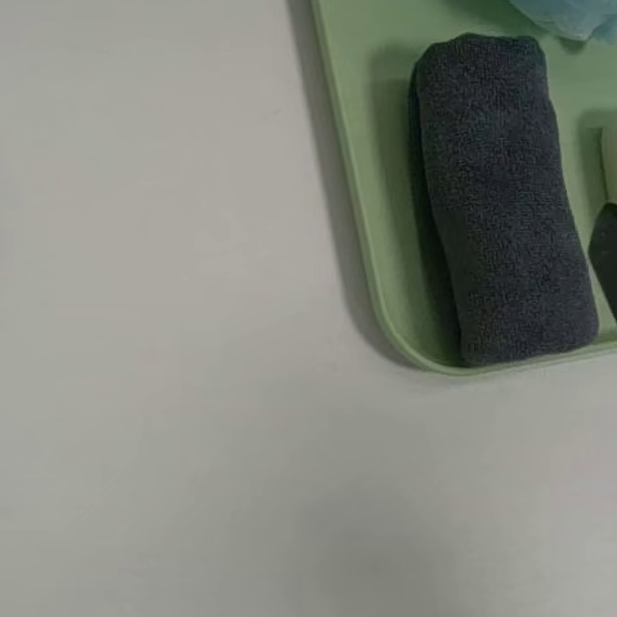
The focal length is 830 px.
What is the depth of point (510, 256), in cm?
30.5
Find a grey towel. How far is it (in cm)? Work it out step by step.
Position in the image: (492, 162)
Edges: (466, 35), (533, 356)
Size in pixels = sqrt((533 - 466)^2 + (356 - 35)^2) = 328 px
Real size: about 12.6 cm
Depth = focal length * real size / size in pixels = 830 * 12.6 / 328 = 31.9 cm
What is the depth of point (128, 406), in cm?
30.7
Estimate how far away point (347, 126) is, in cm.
33.9
